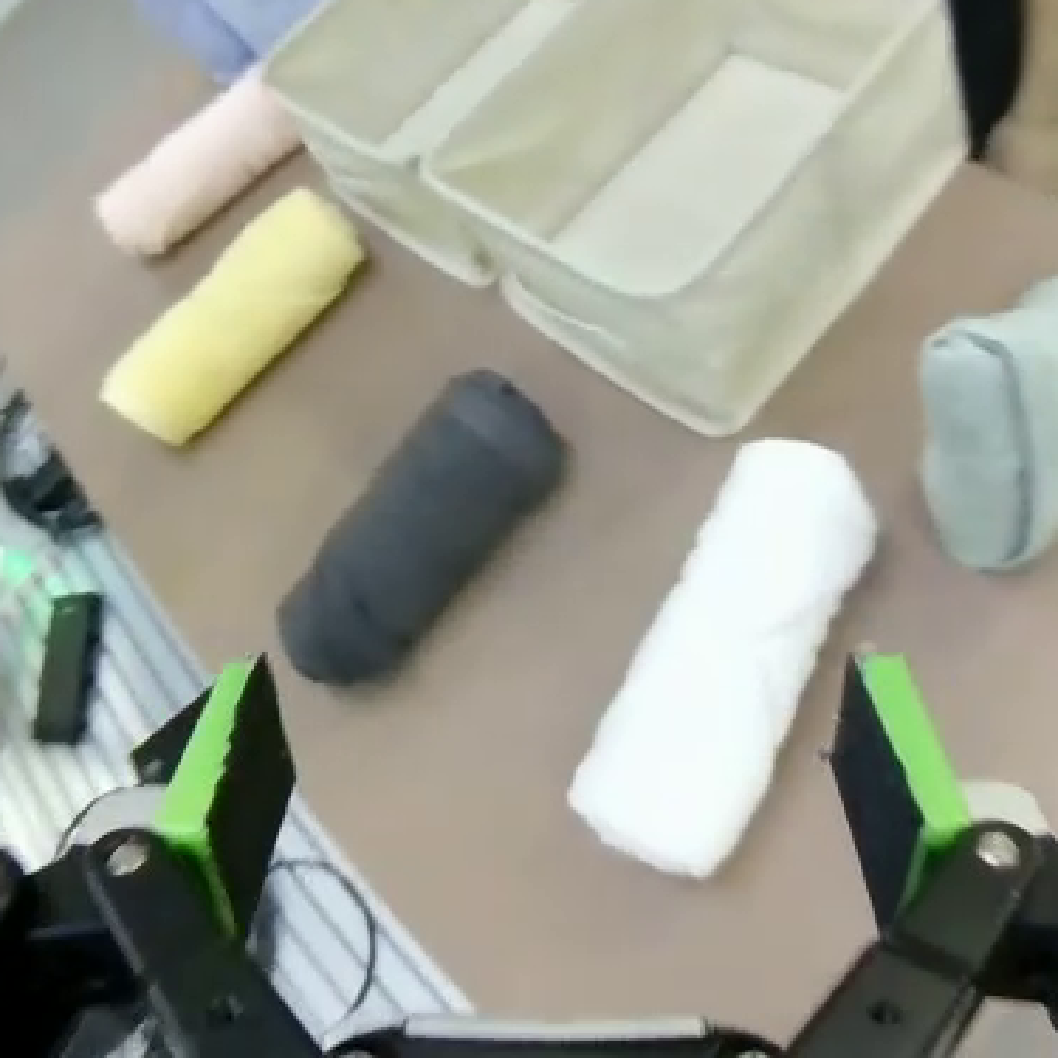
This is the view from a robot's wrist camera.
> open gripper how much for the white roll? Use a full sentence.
A gripper closing on the white roll needs an opening of about 8.2 cm.
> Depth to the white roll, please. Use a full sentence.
The distance between the lens and the white roll is 46.8 cm.
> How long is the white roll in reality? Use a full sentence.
The object referred to as the white roll is roughly 21.9 cm long.
